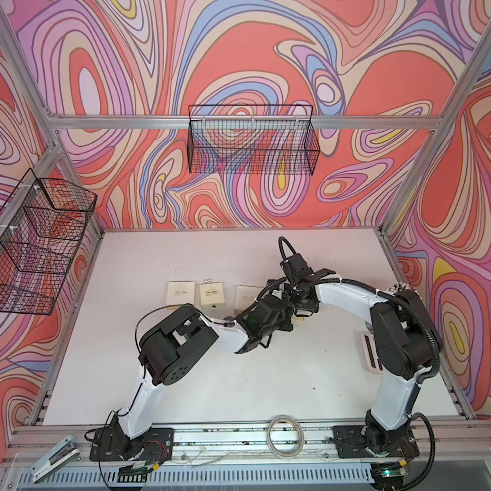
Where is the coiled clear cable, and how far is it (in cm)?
(302, 434), 74.1 cm
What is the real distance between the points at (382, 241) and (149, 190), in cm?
94.3
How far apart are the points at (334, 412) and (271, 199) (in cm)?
74.7
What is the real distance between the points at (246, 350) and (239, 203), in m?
0.62
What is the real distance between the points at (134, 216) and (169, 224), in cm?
14.4
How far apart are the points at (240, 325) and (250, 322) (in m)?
0.06
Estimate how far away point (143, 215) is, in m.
1.20
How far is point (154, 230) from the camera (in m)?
1.26
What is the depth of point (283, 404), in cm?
81.2
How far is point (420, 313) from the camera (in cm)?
52.4
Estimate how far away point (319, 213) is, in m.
1.21
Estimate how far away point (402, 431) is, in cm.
65.6
